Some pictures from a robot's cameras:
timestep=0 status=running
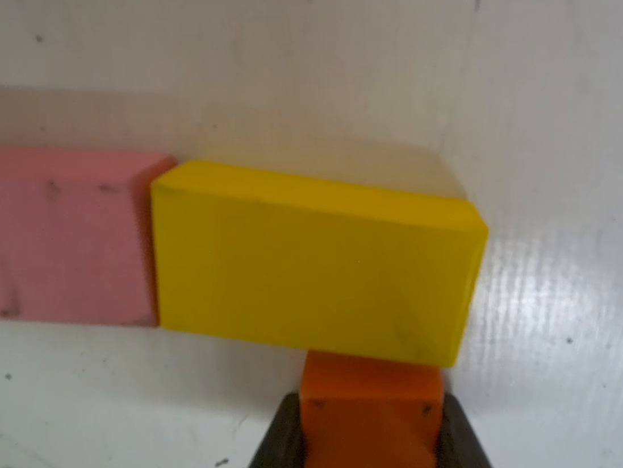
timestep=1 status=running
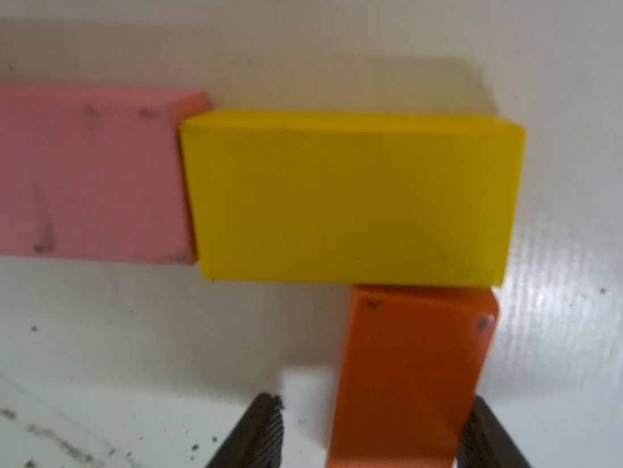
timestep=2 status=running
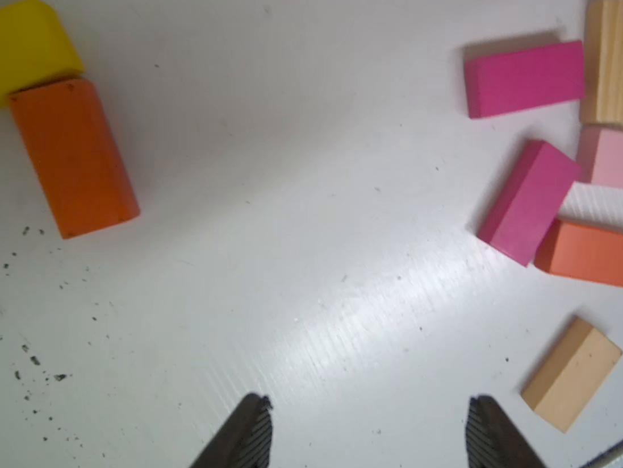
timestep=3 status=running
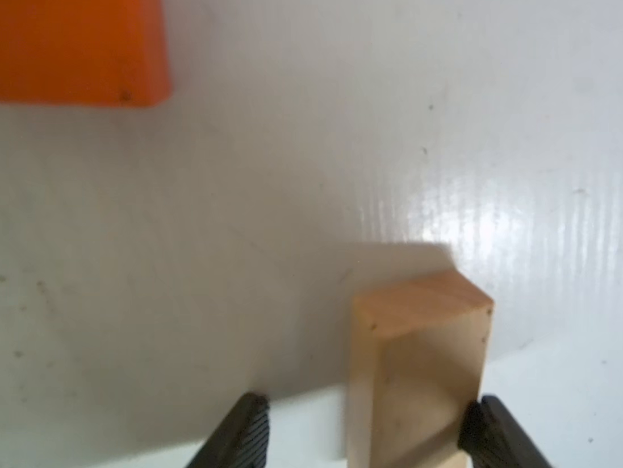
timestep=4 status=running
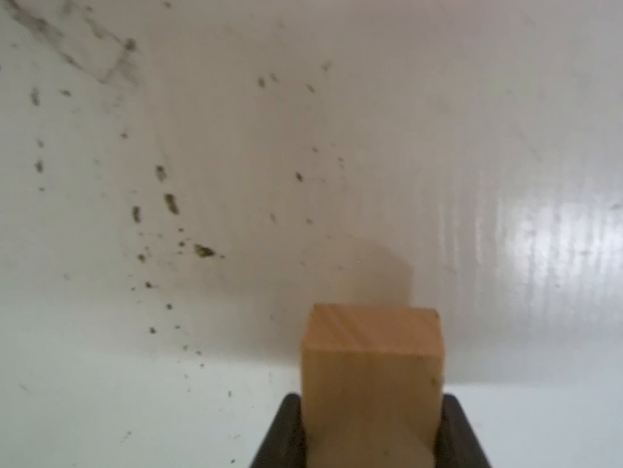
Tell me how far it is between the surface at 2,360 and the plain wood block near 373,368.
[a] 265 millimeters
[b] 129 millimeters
[b] 129 millimeters
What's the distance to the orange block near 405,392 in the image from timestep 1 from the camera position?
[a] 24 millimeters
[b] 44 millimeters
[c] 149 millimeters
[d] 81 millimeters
[d] 81 millimeters
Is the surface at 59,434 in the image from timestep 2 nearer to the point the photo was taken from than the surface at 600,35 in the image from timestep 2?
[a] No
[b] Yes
[a] No
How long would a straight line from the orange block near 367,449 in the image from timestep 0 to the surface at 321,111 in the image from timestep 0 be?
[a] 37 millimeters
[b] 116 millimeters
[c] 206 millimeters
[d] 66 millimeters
[d] 66 millimeters
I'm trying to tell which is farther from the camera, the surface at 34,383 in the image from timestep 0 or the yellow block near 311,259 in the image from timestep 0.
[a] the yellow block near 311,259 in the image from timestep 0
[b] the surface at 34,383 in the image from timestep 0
[b] the surface at 34,383 in the image from timestep 0
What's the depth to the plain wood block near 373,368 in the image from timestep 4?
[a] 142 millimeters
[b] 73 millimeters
[b] 73 millimeters
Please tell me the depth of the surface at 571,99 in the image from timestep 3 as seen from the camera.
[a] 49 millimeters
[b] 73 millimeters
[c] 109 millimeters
[b] 73 millimeters
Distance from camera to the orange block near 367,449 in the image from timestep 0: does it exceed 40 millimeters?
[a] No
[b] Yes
[b] Yes
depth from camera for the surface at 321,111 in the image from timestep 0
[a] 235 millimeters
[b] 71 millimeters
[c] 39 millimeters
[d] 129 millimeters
[b] 71 millimeters
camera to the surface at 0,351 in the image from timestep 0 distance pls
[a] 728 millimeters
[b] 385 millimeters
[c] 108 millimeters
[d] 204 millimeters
[c] 108 millimeters
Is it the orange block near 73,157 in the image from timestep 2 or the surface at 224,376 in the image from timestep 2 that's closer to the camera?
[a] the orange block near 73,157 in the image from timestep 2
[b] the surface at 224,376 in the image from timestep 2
[a] the orange block near 73,157 in the image from timestep 2
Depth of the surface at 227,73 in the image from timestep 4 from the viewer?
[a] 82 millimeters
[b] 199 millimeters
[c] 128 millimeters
[a] 82 millimeters
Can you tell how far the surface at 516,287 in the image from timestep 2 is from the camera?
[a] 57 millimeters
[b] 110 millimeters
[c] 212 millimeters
[c] 212 millimeters
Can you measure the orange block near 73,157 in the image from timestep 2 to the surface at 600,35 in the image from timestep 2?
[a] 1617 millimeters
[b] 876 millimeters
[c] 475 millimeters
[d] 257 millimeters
[d] 257 millimeters
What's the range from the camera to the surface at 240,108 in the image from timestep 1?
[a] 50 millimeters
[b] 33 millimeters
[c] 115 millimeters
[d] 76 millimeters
[d] 76 millimeters
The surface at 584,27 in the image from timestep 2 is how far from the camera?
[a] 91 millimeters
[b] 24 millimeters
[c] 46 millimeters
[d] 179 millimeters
[d] 179 millimeters
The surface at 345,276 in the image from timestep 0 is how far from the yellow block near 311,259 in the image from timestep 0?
7 millimeters
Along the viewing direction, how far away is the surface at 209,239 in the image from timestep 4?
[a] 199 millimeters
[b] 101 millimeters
[b] 101 millimeters
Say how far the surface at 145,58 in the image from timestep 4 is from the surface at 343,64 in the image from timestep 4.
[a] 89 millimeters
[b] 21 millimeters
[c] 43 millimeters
[c] 43 millimeters
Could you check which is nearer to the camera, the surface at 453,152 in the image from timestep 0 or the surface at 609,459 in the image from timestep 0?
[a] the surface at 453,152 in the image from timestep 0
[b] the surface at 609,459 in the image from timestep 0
[a] the surface at 453,152 in the image from timestep 0
